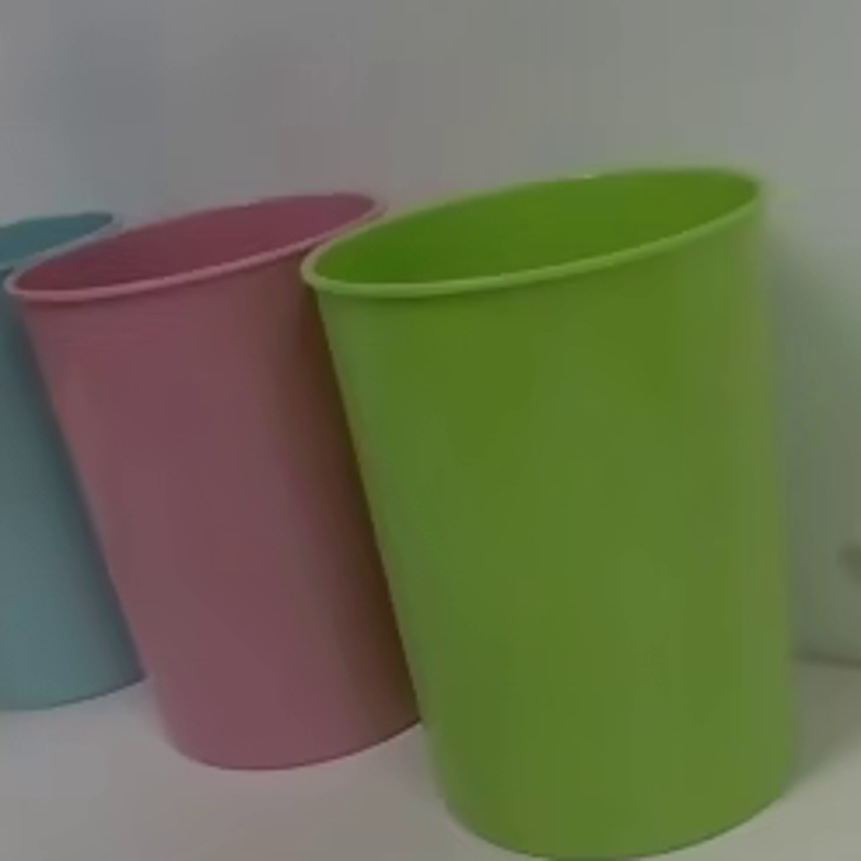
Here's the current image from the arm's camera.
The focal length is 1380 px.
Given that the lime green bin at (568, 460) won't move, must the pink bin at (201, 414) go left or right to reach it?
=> Right.
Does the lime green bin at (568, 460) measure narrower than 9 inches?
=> Yep.
